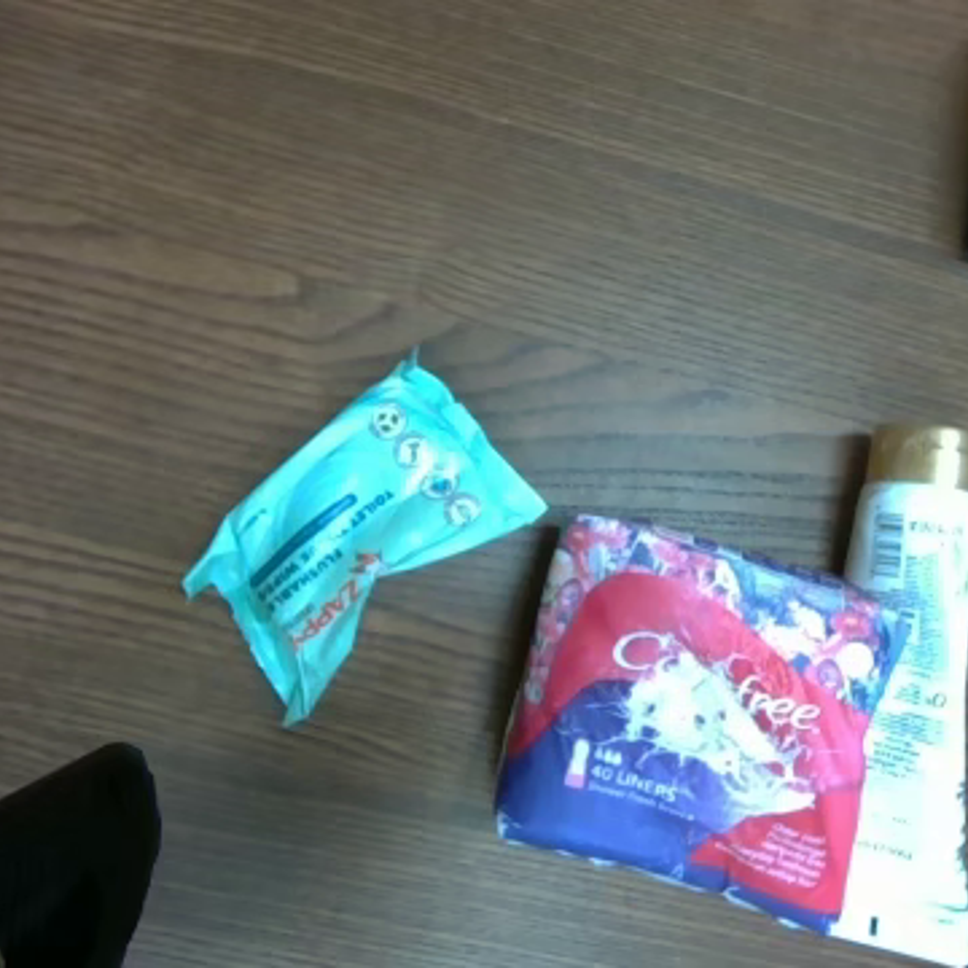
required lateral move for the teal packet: left
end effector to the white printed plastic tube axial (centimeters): 23.2
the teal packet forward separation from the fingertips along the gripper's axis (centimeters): 22.6
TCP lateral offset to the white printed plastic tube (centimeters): 12.7 to the right
